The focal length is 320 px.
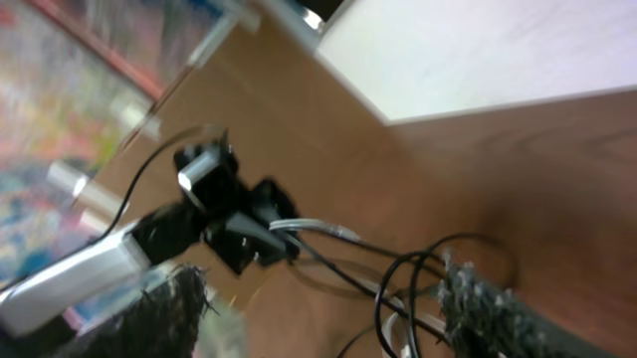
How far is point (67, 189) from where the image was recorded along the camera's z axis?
2.991ft

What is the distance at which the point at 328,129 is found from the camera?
1.082 m

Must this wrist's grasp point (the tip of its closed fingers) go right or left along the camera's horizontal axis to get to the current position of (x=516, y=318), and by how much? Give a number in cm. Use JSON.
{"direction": "right", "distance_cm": 4.1}

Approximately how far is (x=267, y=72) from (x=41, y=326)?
833 millimetres

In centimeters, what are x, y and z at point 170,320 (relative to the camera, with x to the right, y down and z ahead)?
(-3.4, 3.4, 7.5)

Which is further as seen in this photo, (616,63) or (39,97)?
(39,97)

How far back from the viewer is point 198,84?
0.973 metres

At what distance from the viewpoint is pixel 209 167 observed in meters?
0.301

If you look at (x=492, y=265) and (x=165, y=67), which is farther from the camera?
(x=165, y=67)

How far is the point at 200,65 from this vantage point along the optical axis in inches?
38.19

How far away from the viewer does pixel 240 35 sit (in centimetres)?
99.2

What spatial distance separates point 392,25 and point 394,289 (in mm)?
532

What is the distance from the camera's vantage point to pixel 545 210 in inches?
16.66

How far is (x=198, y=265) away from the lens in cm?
102.2

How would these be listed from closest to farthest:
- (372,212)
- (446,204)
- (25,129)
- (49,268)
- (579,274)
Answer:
(579,274) → (49,268) → (446,204) → (372,212) → (25,129)

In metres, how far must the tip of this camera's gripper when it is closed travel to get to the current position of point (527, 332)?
0.053

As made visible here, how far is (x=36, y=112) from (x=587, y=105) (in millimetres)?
1246

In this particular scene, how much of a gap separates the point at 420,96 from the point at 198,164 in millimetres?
696

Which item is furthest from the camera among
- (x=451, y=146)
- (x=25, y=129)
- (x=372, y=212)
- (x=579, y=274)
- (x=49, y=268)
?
(x=25, y=129)

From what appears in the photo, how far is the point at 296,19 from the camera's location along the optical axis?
1028 millimetres

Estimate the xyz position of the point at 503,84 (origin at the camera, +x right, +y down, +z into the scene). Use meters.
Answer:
(0.354, -0.176, 0.605)

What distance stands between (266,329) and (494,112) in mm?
744

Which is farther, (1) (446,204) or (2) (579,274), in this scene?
(1) (446,204)

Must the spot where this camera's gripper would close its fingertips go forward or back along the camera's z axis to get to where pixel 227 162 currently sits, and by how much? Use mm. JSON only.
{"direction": "forward", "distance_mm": 224}

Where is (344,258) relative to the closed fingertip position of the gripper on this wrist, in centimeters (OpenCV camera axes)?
(6.9, 15.4, 66.0)

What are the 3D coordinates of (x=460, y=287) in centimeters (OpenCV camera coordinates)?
(3.8, 2.9, 8.4)

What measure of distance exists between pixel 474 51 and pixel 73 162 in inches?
41.38
